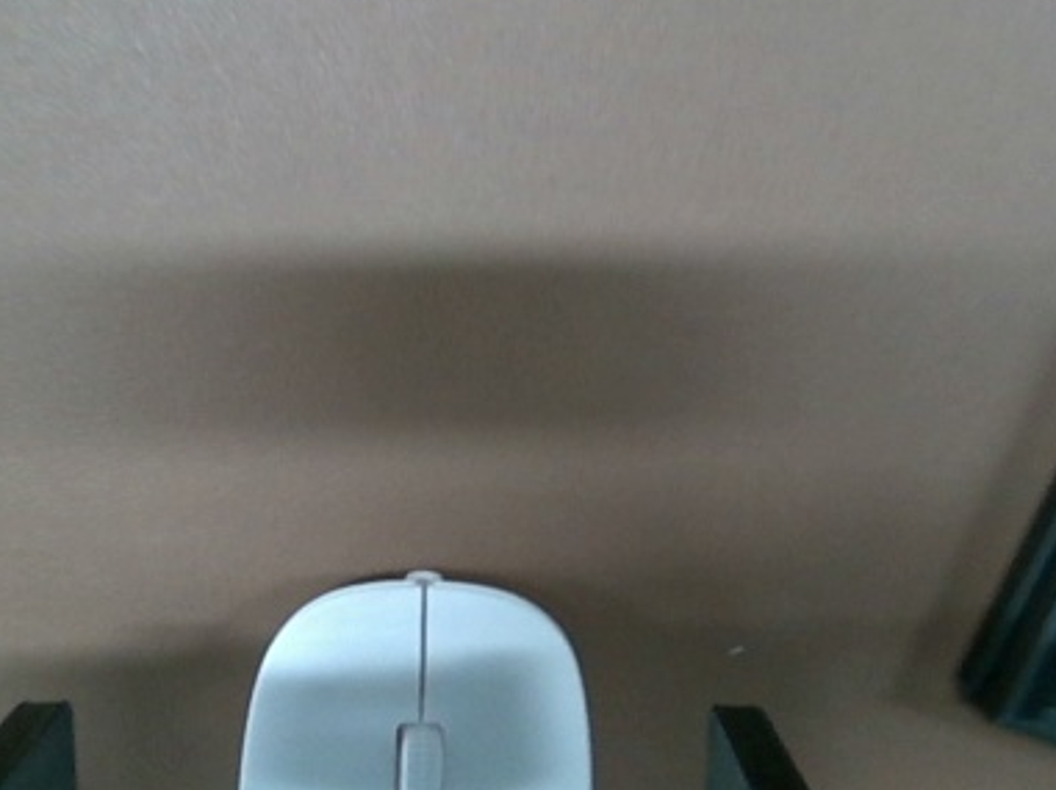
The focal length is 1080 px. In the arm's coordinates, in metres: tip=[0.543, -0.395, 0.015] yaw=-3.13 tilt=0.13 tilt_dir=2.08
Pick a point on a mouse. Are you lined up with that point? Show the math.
Mouse: pixel (417, 749)
Where the gripper would land: (392, 709)
Error right in the image ~ 0.004 m
Error up in the image ~ -0.006 m
Image right, in the arm's axes = (cos(yaw), sin(yaw)) = (cos(-3.13), sin(-3.13)) = (-1.000, -0.012)
Image up, in the arm's axes = (-sin(yaw), cos(yaw)) = (0.012, -1.000)
Move = error right * image right + error up * image up = 0.004 * (-1.000, -0.012) + (-0.006) * (0.012, -1.000) = (-0.004, 0.006) m
New position = tip + move = (0.543, -0.395) + (-0.004, 0.006) = (0.539, -0.389) m
Distance to move = sqrt((-0.004)**2 + 0.006**2) = 0.007 m
Lined up (within 0.02 m)? 0.007 < 0.02, so yes
